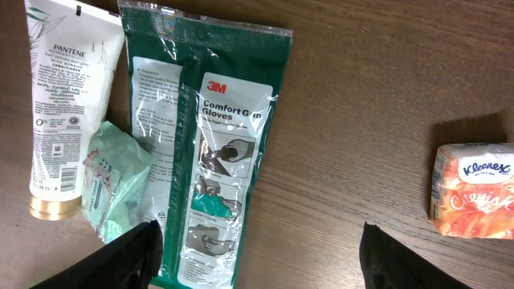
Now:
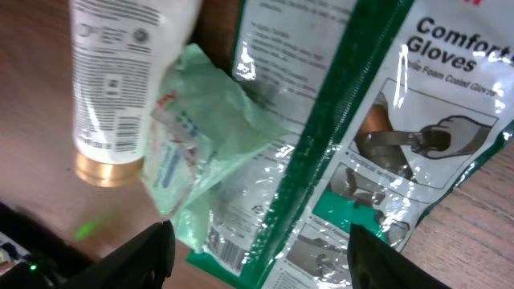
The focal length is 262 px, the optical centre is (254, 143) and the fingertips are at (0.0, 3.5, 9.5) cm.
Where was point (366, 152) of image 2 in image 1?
[204, 165]
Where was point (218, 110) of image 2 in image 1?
[123, 155]
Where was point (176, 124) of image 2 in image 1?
[98, 166]
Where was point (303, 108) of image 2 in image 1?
[170, 147]
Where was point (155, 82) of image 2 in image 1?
[84, 145]
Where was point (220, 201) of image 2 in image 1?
[138, 216]
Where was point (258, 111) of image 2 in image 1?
[143, 151]
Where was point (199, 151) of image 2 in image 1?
[112, 178]
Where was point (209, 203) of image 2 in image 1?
[128, 216]
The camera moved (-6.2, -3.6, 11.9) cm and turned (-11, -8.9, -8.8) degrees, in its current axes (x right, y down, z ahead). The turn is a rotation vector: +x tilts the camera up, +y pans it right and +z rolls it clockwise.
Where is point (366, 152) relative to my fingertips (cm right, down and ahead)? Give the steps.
Match in image 1: (204, 165)
Lens distortion: small
Corrected for the turn = (204, 165) rotated by (11, 8.9, 8.8) degrees = (246, 110)
Disparity in x = 246 - 366 = -120 px
Pixels from centre = 246 - 254 = -8 px
Depth = (focal length · move right - pixels from centre · move ahead) / disparity = (262 · (-6.2) - (-8) · 11.9) / (-120) = (-1624.4 - (-95.2)) / (-120) = -1529.2 / (-120) = 12.7 cm
Right of the camera = (x - centre x) · depth / focal length = (366 - 254) · 12.7 / 262 = 5.4 cm
Down from the camera = (y - centre y) · depth / focal length = (152 - 143) · 12.7 / 262 = 0.4 cm
From the fingertips = (right, down, depth) - fingertips = (5.4, 0.4, 12.7) - (0.0, 3.5, 9.5) = (5.4, -3.1, 3.2) cm
Between the fingers? no
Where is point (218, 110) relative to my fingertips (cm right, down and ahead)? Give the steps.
Match in image 1: (123, 155)
Lens distortion: small
Corrected for the turn = (123, 155) rotated by (11, 8.9, 8.8) degrees = (172, 89)
Disparity in x = 172 - 218 = -46 px
Pixels from centre = 172 - 254 = -82 px
Depth = (focal length · move right - pixels from centre · move ahead) / disparity = (262 · (-6.2) - (-82) · 11.9) / (-46) = (-1624.4 - (-975.8)) / (-46) = -648.6 / (-46) = 14.1 cm
Right of the camera = (x - centre x) · depth / focal length = (218 - 254) · 14.1 / 262 = -1.9 cm
Down from the camera = (y - centre y) · depth / focal length = (110 - 143) · 14.1 / 262 = -1.8 cm
From the fingertips = (right, down, depth) - fingertips = (-1.9, -1.8, 14.1) - (0.0, 3.5, 9.5) = (-1.9, -5.3, 4.6) cm
Between the fingers? no
